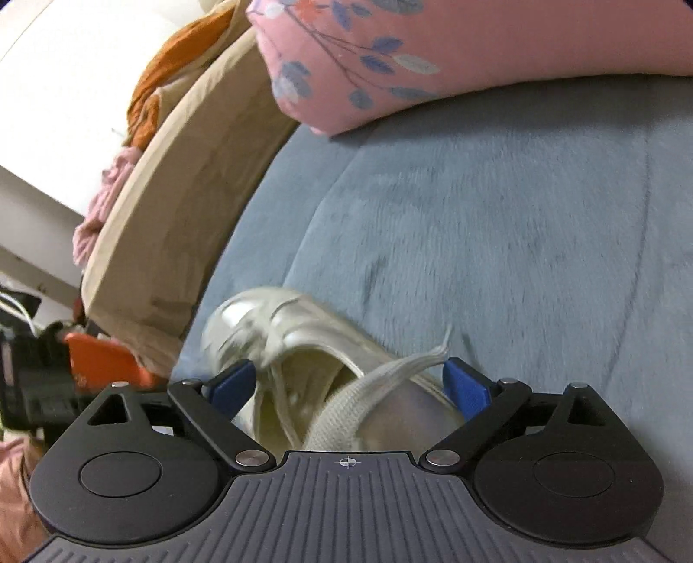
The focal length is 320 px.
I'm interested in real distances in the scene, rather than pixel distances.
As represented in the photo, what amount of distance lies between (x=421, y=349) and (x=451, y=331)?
0.070ft

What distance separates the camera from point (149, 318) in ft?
2.136

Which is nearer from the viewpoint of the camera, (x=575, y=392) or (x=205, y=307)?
(x=575, y=392)

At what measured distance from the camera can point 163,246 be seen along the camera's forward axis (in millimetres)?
647

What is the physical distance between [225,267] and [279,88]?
23.1 cm

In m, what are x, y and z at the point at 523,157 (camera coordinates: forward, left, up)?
(0.185, -0.121, 0.089)

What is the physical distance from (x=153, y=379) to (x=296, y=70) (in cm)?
82.3

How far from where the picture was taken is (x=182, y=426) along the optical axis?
0.077 meters

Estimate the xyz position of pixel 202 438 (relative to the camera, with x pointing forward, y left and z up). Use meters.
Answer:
(0.066, 0.035, -0.036)

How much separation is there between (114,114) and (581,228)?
12.121 ft

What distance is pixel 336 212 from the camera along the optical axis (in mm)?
291

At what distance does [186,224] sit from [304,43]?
1.848 ft

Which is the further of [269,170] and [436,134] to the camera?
[269,170]

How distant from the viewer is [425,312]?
194 millimetres

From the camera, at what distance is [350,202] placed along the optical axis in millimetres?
284

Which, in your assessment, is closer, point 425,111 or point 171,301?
point 425,111

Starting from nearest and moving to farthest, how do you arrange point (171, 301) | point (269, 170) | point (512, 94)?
point (512, 94)
point (269, 170)
point (171, 301)

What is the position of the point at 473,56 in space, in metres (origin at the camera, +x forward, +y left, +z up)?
(0.183, -0.095, 0.174)

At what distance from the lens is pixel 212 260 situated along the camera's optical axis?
73.1cm

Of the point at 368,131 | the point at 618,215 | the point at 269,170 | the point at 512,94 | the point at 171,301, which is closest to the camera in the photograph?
the point at 618,215

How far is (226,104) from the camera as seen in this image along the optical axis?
25.85 inches

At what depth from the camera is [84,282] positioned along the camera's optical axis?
62.4 centimetres

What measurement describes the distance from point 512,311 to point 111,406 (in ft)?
0.595
